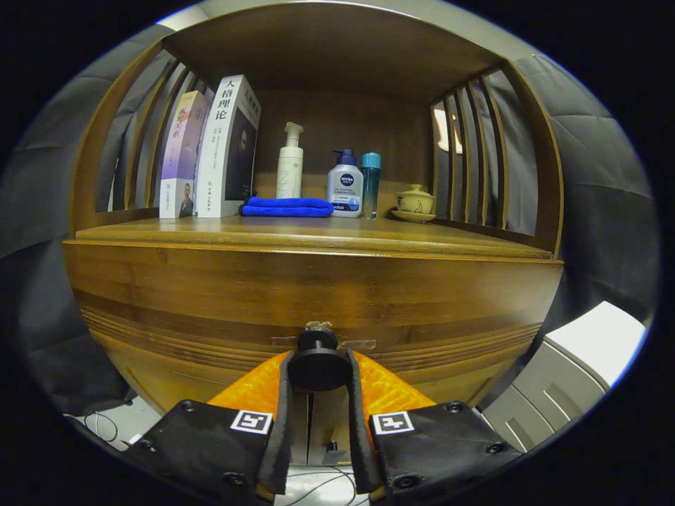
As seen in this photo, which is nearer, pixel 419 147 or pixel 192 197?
pixel 192 197

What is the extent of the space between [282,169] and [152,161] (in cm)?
22.8

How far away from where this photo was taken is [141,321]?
0.461 feet

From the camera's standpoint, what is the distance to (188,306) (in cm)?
14.3

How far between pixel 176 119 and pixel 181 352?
0.355 m

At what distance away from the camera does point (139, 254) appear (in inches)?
5.14

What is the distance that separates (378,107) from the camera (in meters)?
0.451

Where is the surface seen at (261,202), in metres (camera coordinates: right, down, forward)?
(-0.110, -0.086, 0.317)

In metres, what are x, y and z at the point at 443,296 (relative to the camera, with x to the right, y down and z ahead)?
(0.084, 0.038, 0.166)

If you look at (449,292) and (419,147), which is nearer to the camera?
(449,292)

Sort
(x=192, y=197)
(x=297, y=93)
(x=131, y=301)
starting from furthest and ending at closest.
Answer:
(x=297, y=93), (x=192, y=197), (x=131, y=301)

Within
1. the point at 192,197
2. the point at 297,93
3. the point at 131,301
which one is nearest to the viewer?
the point at 131,301

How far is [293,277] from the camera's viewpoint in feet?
0.493

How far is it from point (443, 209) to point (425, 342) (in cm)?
38.5

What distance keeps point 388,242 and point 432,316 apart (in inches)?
3.08

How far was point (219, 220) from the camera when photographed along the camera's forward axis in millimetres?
242

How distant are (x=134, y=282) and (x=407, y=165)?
55.7 cm

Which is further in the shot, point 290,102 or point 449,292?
point 290,102

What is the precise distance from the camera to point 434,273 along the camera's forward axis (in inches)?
6.38

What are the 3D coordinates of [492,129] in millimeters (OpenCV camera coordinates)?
(266, -244, 266)

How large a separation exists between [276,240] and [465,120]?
0.445 m

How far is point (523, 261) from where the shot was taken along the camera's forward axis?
0.166m

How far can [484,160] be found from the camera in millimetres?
297
